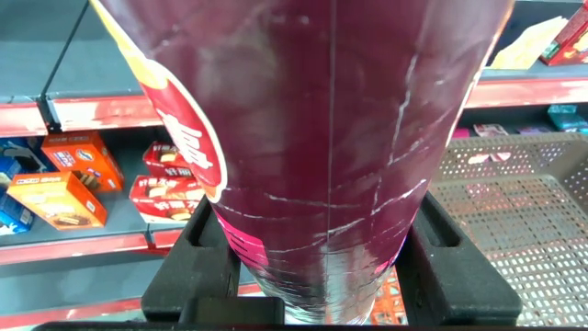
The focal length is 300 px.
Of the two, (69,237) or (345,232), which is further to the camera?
(69,237)

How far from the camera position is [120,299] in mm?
929

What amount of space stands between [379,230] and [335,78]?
0.139ft

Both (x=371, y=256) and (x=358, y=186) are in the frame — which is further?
(x=371, y=256)

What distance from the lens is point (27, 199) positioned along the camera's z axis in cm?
57.8

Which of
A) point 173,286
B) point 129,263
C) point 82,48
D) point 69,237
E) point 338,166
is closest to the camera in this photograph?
point 338,166

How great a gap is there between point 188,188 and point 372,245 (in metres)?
0.630

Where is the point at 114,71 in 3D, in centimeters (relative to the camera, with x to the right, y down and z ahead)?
(-23.1, -12.1, 39.0)

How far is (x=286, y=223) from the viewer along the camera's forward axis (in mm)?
65

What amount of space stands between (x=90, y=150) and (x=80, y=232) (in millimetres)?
199

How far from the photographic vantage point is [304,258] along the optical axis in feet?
0.246

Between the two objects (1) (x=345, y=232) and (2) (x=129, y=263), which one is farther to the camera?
(2) (x=129, y=263)

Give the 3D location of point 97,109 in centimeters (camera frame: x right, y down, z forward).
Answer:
(-24.2, -6.8, 37.4)

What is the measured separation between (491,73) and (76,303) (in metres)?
1.199

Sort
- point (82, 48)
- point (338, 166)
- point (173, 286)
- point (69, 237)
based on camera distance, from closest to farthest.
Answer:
point (338, 166)
point (173, 286)
point (82, 48)
point (69, 237)

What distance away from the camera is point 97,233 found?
2.243 feet

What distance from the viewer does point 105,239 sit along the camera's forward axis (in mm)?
685

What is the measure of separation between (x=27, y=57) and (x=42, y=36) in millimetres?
47

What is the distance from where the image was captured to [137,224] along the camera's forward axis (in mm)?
699

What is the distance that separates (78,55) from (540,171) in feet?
2.456

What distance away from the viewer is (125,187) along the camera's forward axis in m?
0.742

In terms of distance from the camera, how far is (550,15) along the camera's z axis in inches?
17.12

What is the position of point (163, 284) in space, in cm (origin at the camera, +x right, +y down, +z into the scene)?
(-3.2, 3.0, 7.4)
